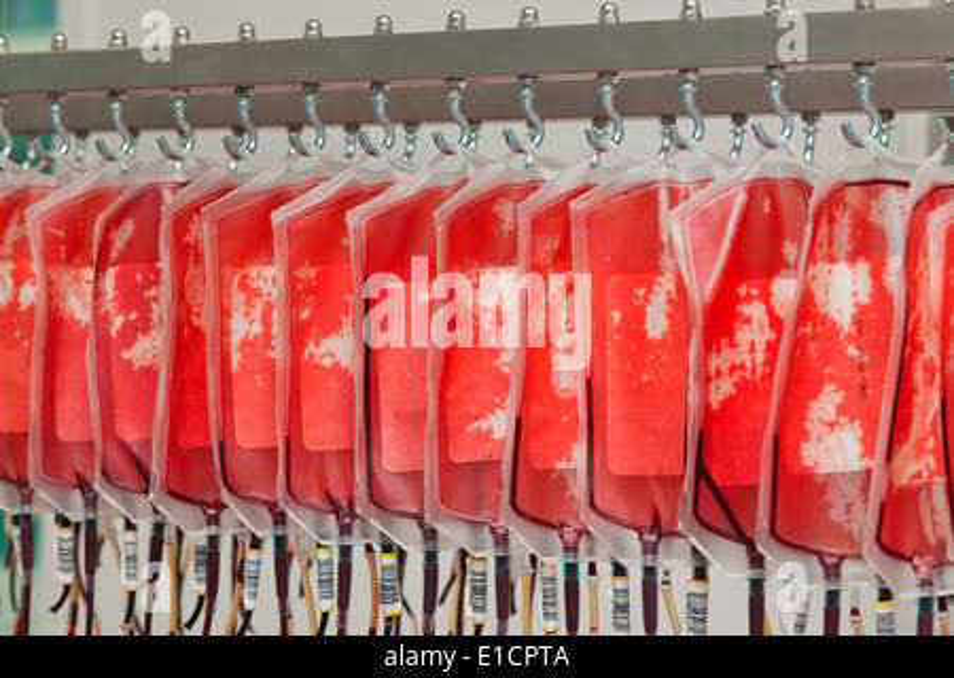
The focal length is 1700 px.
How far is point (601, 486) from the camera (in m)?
0.77
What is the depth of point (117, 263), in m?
0.85
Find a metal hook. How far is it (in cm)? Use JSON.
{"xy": [244, 104], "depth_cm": 82.7}
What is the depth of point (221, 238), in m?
0.82
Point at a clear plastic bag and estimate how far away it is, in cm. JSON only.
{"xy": [838, 371], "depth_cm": 74.2}
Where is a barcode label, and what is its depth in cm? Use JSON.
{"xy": [550, 598], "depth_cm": 81.4}
